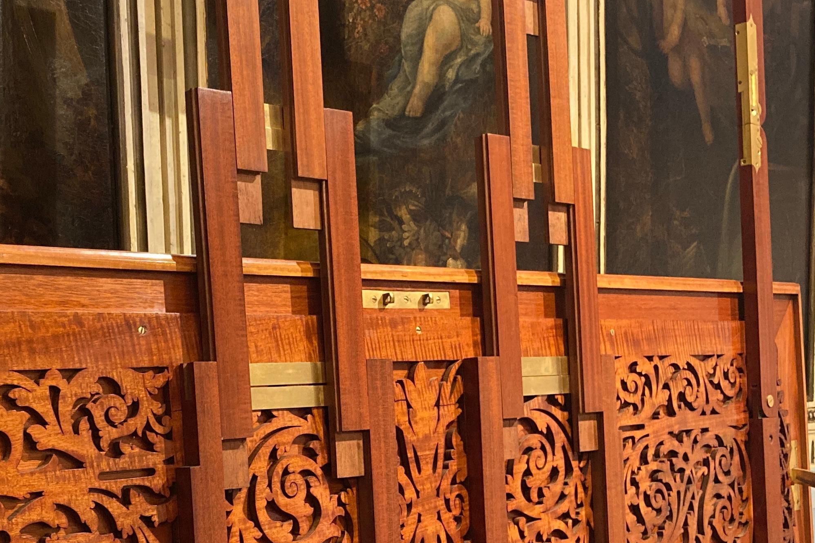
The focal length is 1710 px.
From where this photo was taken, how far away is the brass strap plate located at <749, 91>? approx. 1.62 metres
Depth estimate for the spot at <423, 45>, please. approx. 1.70 metres
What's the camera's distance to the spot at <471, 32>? approx. 1.75 metres
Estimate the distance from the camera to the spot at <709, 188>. approx. 2.00 metres
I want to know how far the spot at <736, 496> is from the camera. approx. 1.63 metres
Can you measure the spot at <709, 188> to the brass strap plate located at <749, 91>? approx. 0.38 metres
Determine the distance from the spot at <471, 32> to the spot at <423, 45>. approx. 0.08 metres
